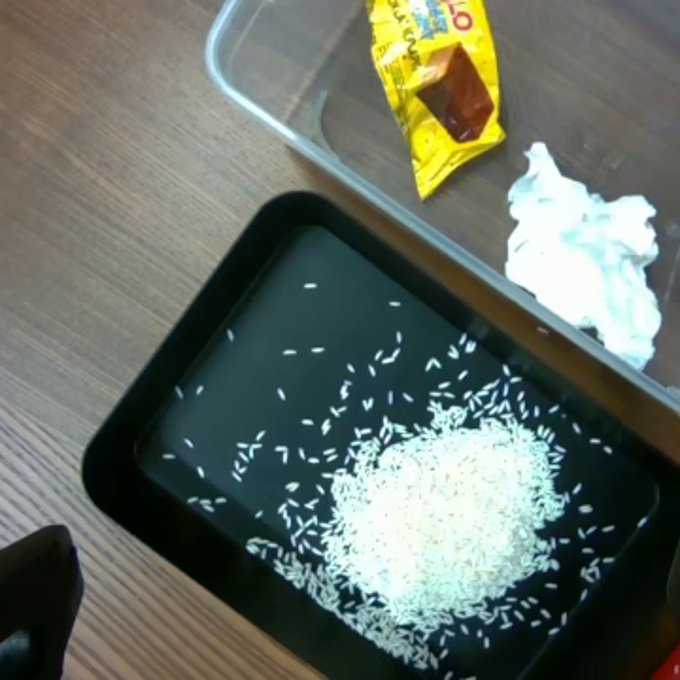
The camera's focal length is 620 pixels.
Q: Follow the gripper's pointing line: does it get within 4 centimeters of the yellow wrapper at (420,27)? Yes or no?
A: no
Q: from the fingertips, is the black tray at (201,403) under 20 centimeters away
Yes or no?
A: no
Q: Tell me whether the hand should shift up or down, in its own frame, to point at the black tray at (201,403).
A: down
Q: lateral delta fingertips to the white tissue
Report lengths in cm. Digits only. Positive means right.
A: 9.7
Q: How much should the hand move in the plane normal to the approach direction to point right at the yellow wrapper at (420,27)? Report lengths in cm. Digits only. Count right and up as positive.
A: (1.7, 7.8)
